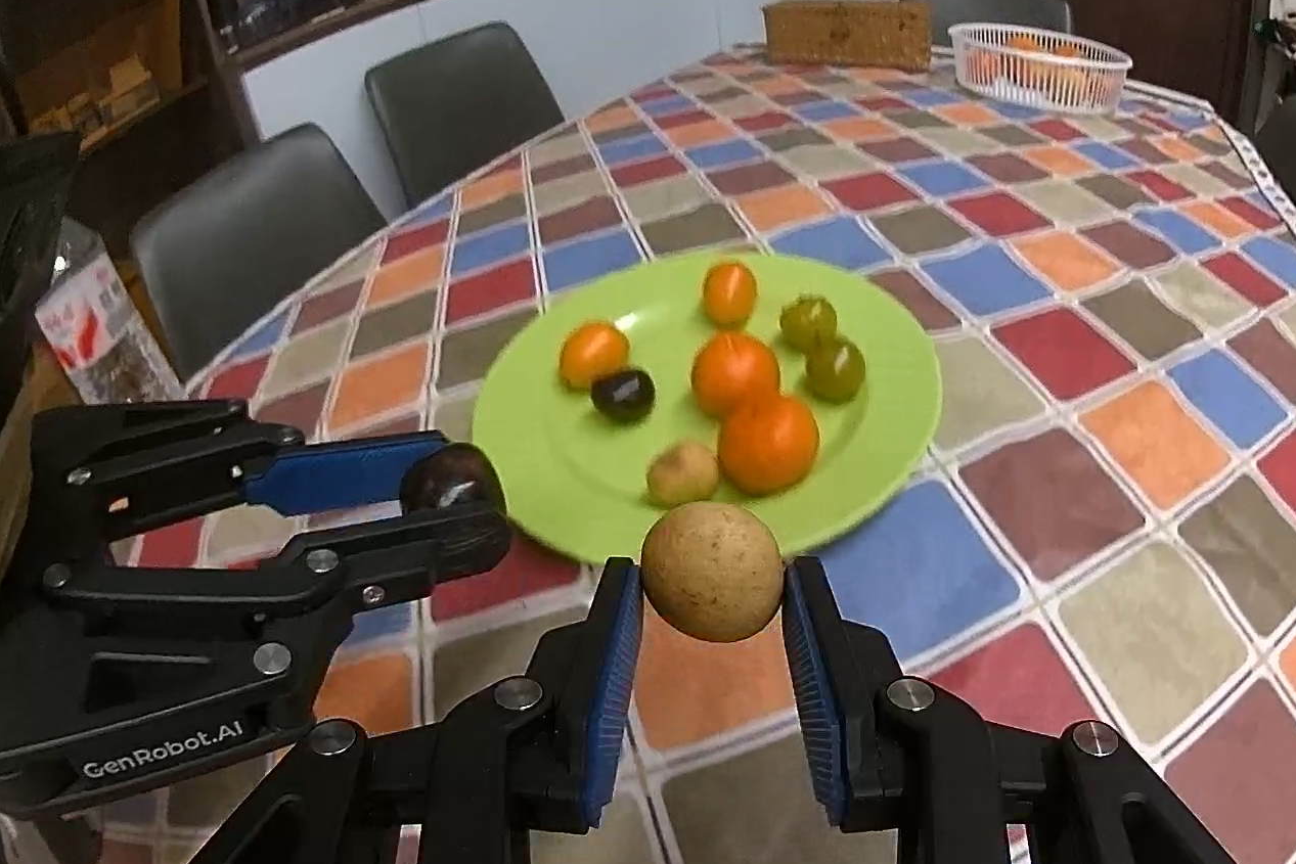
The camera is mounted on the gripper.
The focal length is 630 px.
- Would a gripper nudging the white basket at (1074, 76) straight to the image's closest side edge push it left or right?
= right
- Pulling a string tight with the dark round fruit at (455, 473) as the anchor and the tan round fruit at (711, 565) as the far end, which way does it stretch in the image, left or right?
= right
